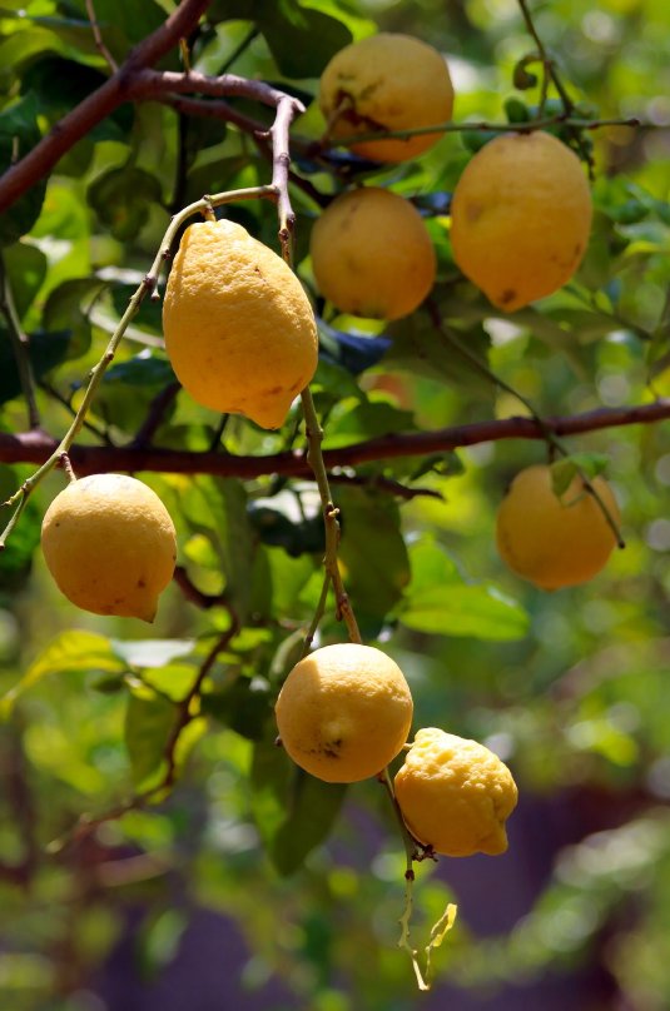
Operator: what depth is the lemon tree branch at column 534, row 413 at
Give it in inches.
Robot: 41.9
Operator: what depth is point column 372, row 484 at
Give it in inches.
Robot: 43.5
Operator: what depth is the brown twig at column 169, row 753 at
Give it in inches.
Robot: 46.3
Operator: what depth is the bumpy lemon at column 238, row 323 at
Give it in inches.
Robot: 31.8
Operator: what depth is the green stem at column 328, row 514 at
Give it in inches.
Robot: 32.8
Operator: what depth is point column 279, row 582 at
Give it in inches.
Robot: 48.0
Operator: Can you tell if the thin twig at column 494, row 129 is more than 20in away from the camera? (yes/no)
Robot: Yes.
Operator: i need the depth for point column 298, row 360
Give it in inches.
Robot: 32.1
